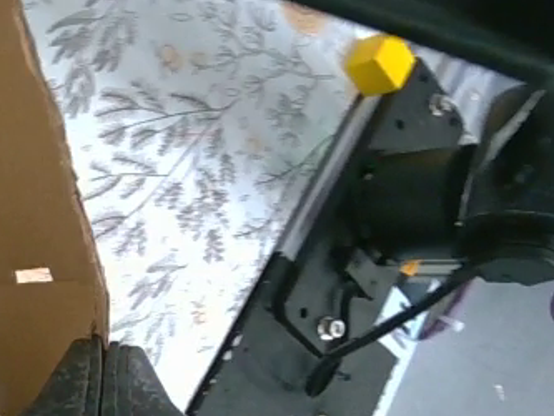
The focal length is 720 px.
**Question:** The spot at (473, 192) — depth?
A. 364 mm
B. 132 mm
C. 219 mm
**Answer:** A. 364 mm

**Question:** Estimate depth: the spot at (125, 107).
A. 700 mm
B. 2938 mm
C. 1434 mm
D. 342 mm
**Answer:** D. 342 mm

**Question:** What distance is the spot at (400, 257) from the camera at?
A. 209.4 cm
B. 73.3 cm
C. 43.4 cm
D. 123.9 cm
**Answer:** C. 43.4 cm

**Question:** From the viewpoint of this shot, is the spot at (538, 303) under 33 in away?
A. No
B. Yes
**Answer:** B. Yes

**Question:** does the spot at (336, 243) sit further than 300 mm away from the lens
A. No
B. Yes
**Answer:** B. Yes

